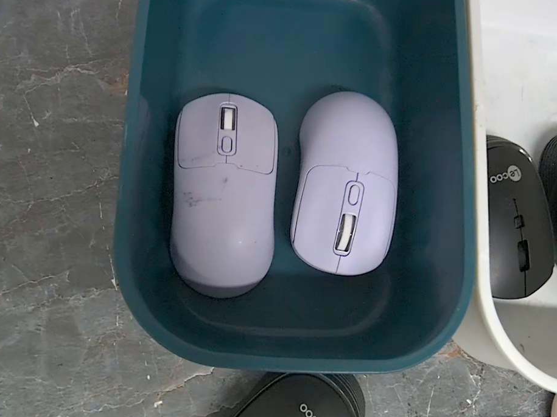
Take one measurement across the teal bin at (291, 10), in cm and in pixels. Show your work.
Actual size ≈ 16.6 cm
Edges: (124, 144), (472, 144)
Apparent size = 472 − 124 = 348 px
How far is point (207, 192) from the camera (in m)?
0.211
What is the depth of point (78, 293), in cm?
23.3
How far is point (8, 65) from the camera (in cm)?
25.1
